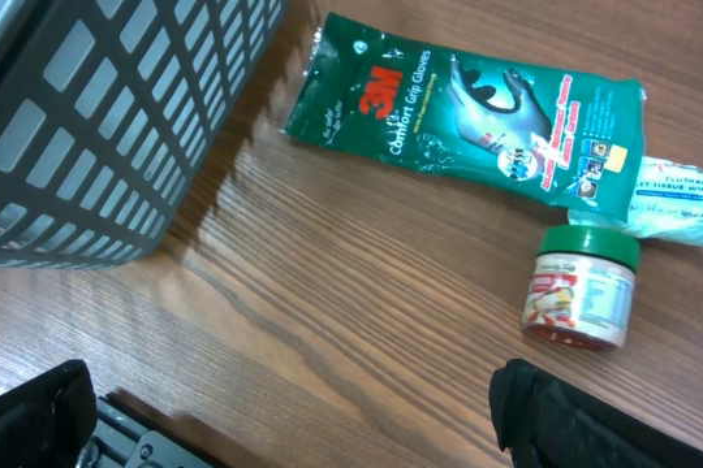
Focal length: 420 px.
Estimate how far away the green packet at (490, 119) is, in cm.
35.9
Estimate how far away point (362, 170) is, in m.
0.395
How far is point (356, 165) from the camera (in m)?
0.397
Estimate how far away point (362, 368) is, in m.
0.358
